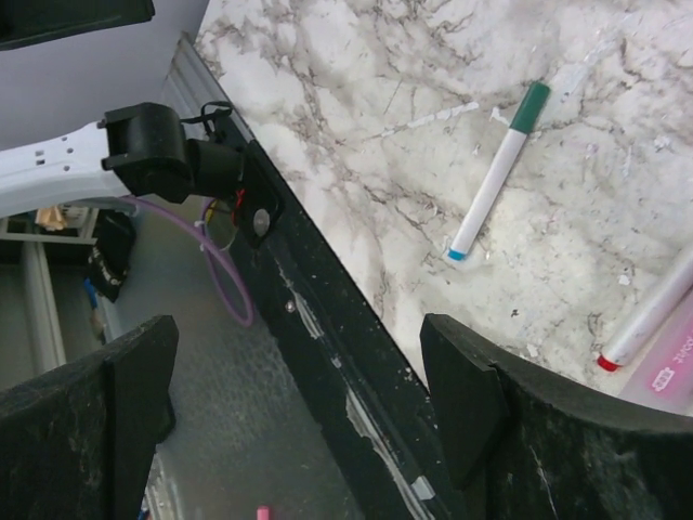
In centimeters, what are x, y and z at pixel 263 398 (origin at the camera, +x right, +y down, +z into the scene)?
(-9.0, 15.0, 50.5)

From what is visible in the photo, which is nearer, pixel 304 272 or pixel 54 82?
pixel 304 272

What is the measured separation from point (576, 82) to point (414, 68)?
0.424 feet

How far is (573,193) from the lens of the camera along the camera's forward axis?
28.2cm

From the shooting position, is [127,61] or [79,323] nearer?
[127,61]

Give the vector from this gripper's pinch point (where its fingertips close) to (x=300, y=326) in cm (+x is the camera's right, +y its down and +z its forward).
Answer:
(-3.1, 4.6, 31.2)

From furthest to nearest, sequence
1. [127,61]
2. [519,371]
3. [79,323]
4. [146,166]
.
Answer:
[79,323] > [127,61] > [146,166] > [519,371]

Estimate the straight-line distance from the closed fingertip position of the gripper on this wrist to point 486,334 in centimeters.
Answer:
20.5

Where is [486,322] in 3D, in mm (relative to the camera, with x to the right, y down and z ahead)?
(94, 42, 321)

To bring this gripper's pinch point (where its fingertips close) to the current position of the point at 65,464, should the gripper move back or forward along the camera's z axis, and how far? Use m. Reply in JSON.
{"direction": "back", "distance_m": 0.071}

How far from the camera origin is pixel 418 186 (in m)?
0.365

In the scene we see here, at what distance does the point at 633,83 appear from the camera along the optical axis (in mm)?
260

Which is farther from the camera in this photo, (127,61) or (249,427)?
(127,61)

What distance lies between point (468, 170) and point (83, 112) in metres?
0.634

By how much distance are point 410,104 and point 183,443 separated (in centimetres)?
55.2

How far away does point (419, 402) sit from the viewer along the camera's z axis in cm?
35.9

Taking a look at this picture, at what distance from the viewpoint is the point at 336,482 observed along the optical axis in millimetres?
418

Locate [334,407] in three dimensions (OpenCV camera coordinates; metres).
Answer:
(-0.012, 0.133, 0.422)

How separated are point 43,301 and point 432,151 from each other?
2493 mm

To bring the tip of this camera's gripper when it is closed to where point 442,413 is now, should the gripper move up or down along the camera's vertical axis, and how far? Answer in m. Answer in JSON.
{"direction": "down", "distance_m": 0.022}

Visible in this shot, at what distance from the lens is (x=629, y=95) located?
0.859 ft

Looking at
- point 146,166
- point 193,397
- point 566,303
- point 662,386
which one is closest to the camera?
point 662,386

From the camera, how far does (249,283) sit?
1.746ft

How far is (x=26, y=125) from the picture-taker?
0.672 meters

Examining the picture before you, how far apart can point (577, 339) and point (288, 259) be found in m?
0.286

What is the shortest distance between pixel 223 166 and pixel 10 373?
2.117 metres

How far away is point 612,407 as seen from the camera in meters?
0.075
